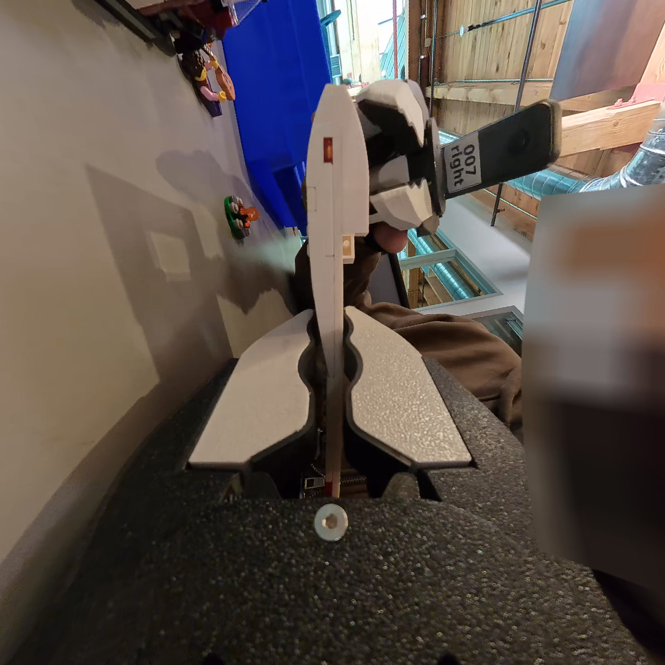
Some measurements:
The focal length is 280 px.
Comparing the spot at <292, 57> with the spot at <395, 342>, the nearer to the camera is the spot at <395, 342>.
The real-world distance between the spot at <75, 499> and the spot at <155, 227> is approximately 101 millimetres.
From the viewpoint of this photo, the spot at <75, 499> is 67 millimetres away.
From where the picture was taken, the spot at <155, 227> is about 119 millimetres away.
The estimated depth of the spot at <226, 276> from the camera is 185 millimetres.
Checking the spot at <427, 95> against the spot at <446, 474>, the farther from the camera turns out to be the spot at <427, 95>.
